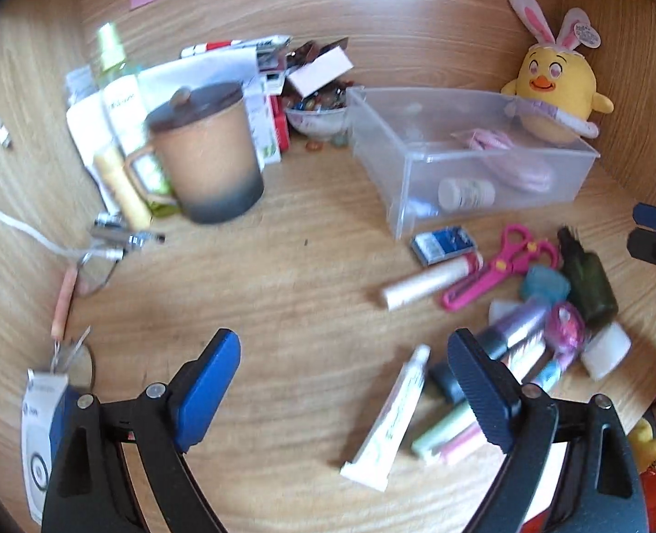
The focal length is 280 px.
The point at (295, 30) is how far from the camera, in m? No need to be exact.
roughly 0.28m

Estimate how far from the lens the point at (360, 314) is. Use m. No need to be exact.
roughly 0.19m

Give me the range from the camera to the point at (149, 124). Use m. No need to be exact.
roughly 0.17m

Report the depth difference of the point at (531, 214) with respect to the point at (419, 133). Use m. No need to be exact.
roughly -0.08m

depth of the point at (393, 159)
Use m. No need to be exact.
roughly 0.19m

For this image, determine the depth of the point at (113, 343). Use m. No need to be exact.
roughly 0.18m

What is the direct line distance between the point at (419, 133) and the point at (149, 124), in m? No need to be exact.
roughly 0.30m

